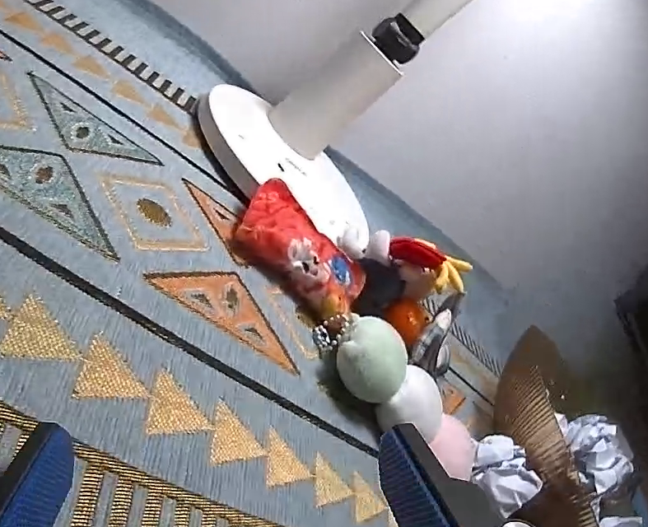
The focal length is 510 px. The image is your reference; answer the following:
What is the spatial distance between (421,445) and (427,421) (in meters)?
0.162

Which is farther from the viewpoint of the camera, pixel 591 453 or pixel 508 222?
pixel 508 222

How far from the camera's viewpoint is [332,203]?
36.8 cm

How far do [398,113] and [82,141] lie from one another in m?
0.312

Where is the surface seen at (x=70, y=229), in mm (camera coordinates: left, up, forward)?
(95, 14, 174)

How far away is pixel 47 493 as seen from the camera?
8.7 cm

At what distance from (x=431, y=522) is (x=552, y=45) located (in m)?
0.470

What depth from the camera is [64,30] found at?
0.265 m

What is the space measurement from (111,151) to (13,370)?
13.6 cm

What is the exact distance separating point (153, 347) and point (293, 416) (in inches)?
2.85

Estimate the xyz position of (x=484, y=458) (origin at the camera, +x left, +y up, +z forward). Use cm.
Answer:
(-10.1, -11.4, 28.0)

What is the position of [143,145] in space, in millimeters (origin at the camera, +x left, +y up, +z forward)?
(94, 64, 252)

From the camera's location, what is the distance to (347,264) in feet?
1.007

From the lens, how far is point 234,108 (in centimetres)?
34.0

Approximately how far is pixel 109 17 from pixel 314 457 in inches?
13.18

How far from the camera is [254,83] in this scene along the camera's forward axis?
16.66 inches

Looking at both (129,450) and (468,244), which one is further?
(468,244)

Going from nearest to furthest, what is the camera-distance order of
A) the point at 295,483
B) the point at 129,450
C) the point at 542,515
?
the point at 129,450 → the point at 295,483 → the point at 542,515

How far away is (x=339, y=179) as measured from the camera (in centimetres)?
42.0

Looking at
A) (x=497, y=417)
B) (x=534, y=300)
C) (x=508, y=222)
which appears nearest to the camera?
(x=497, y=417)

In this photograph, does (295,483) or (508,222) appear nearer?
(295,483)

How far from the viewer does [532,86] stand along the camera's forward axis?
446 millimetres

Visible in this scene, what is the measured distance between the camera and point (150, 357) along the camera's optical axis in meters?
0.169
